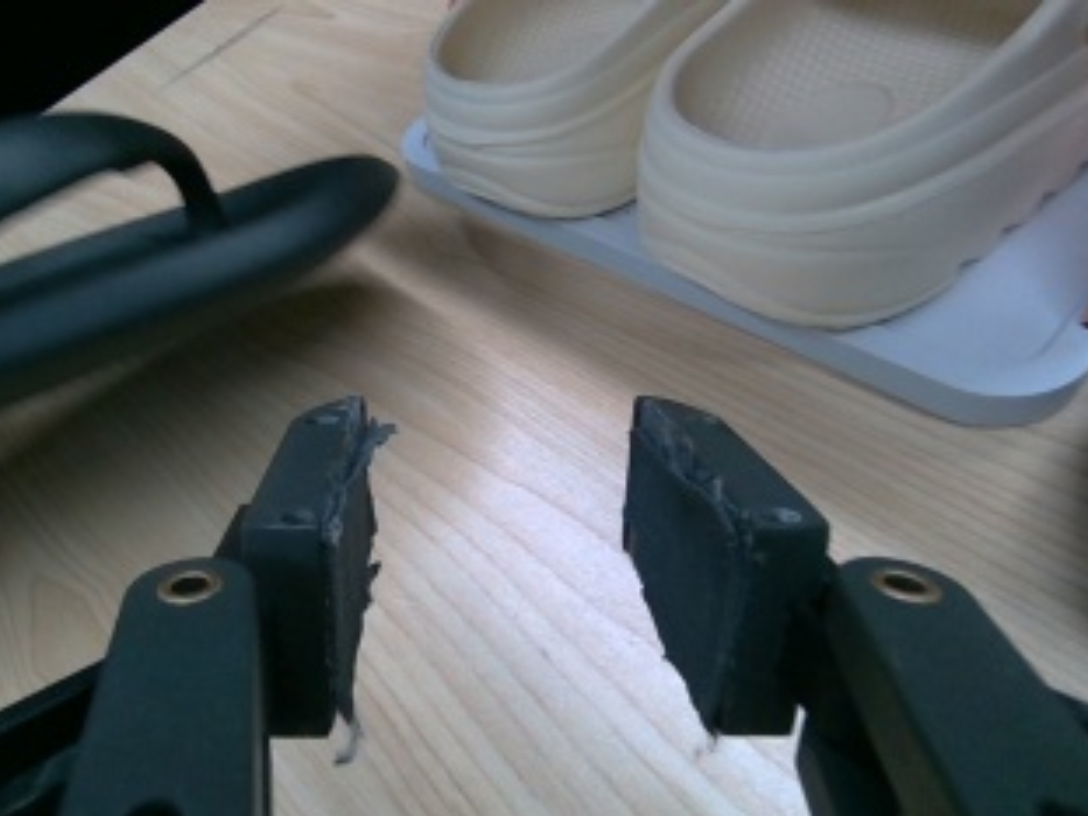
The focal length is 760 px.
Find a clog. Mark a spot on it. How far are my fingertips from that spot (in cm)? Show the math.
Where the fingertips would meet: pixel (499, 464), depth: about 11.2 cm
Clog: pixel (851, 173), depth: about 16.5 cm
Ahead = object depth - fingertip depth = 16.5 - 11.2 = 5.3 cm
Right of the fingertips: about 8.1 cm
Down from the fingertips: about -6.0 cm
Straight-line distance = sqrt(ahead^2 + right^2 + down^2) = sqrt(5.3^2 + 8.1^2 + (-6.0)^2) = 11.4 cm
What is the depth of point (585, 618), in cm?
18.6
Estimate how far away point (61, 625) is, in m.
0.233
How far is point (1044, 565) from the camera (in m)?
0.163
